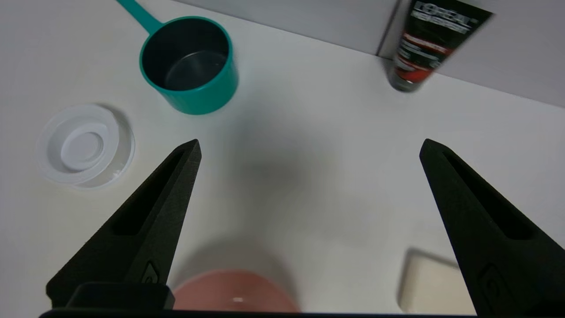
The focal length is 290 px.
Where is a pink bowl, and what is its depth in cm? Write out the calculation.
Pixel: (224, 289)
Edge pixels: (176, 288), (283, 291)
Size in the image = √((283 - 176)² + (291 - 288)²) = 107 px
Actual size ≈ 9.9 cm
Distance from the camera = focal length · actual size / size in the image = 290 · 9.9 / 107 = 26.8 cm
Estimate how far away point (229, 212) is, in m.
0.346
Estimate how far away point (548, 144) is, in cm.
36.0
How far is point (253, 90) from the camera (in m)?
0.402
